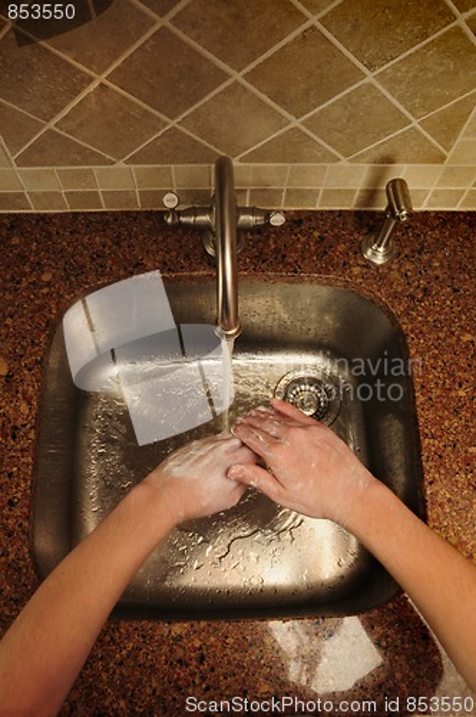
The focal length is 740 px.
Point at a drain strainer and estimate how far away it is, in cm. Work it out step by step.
Position in the image: (311, 393)
Edges: (281, 379), (339, 407)
Size in pixels = sqrt((339 - 281)**2 + (407 - 379)**2) = 64 px
Real size ~ 9.5 cm
Depth = focal length * real size / size in pixels = 740 * 9.5 / 64 = 109.8 cm
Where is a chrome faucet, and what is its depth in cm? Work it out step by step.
Position in the image: (224, 237)
Edges: (218, 158), (231, 337)
Size in pixels = sqrt((231 - 218)**2 + (337 - 158)**2) = 179 px
Real size ~ 19.3 cm
Depth = focal length * real size / size in pixels = 740 * 19.3 / 179 = 79.8 cm
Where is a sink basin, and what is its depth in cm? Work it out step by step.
Position in the image: (202, 402)
Edges: (42, 413), (417, 462)
Size in pixels = sqrt((417 - 42)**2 + (462 - 413)**2) = 378 px
Real size ~ 53.0 cm
Depth = focal length * real size / size in pixels = 740 * 53.0 / 378 = 103.8 cm
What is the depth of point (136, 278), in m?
0.994
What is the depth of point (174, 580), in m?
0.978
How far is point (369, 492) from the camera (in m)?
0.867
